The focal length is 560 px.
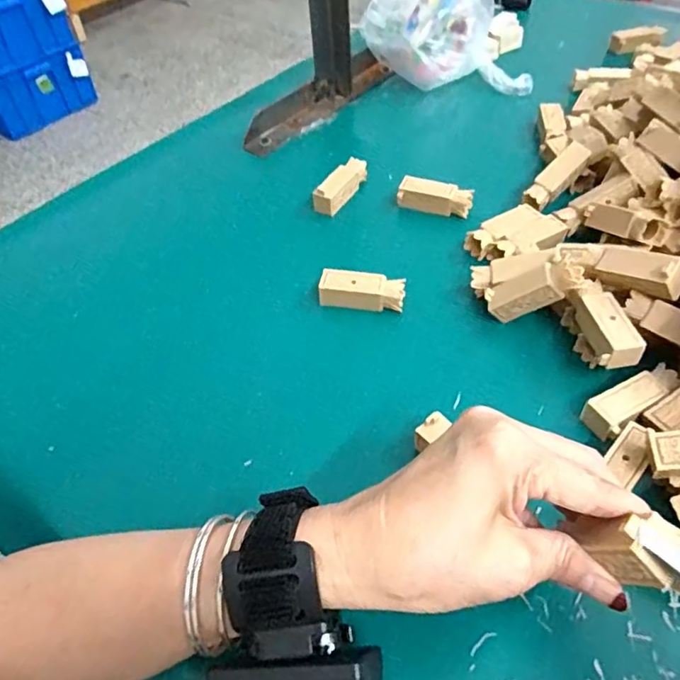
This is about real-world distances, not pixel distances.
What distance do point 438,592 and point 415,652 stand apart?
3.35 inches

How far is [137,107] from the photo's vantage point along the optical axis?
210.7 centimetres

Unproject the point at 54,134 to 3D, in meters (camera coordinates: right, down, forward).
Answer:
(-1.008, -0.727, 1.982)

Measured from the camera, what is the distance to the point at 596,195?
0.433 metres

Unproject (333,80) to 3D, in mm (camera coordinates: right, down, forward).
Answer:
(-6, -278, 600)

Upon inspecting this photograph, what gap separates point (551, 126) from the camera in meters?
0.518

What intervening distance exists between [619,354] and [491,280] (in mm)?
99

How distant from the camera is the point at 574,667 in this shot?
0.259 metres

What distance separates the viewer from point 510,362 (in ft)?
1.244

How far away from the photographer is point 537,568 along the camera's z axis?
0.705 feet

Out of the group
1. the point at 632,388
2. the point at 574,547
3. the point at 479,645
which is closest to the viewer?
the point at 574,547

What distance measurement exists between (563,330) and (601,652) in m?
0.199

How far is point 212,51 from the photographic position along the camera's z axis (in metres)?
2.372

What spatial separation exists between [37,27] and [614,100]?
204.4 cm

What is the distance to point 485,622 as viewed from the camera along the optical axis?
273 millimetres

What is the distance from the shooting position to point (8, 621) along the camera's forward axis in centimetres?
23.8

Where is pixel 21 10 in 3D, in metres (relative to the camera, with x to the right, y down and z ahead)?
(-1.040, -1.077, 1.832)

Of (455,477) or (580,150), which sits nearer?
(455,477)

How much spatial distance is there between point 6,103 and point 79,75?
0.271 m

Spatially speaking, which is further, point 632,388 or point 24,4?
point 24,4

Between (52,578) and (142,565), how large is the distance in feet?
0.136

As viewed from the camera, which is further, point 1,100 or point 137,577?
point 1,100

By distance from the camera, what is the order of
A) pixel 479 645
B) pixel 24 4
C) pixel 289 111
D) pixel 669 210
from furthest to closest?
pixel 24 4 > pixel 289 111 > pixel 669 210 > pixel 479 645
